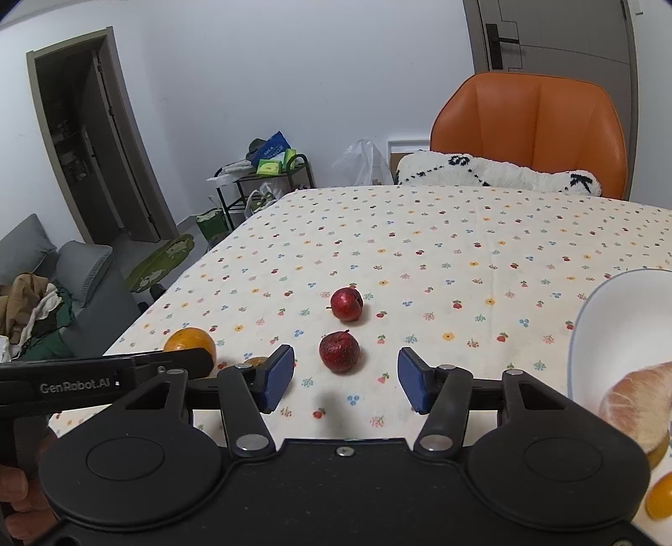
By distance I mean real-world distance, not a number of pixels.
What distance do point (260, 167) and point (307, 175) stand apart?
295 mm

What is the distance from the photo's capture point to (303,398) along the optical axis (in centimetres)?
18.2

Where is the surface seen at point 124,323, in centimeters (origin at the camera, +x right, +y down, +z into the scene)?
(-108.7, 22.1, 125.6)

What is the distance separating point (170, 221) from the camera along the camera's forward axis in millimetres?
2366

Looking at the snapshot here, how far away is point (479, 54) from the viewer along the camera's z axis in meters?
1.081

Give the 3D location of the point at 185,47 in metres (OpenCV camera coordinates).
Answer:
(-1.105, -1.594, 1.514)

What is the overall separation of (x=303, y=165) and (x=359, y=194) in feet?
4.744

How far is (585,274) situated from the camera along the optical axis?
0.210m

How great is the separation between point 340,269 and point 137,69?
9.029 feet

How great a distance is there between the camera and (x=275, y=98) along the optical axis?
160.9cm

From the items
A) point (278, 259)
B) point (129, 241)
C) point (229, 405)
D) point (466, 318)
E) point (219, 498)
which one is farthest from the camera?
point (129, 241)

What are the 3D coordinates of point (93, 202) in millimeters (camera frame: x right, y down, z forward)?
(-2853, -857, 2626)

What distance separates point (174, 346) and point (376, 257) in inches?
7.50

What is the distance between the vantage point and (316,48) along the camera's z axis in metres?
1.343

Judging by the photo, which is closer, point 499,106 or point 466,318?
point 466,318

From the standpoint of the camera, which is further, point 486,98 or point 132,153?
point 132,153

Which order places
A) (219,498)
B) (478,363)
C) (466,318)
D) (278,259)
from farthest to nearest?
(278,259), (466,318), (478,363), (219,498)

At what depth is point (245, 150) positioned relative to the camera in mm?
1911

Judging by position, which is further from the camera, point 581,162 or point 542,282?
point 581,162

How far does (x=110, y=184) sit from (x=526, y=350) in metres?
3.321

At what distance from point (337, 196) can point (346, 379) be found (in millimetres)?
307

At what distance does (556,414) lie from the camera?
0.058 metres

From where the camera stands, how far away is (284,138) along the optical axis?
5.700 ft
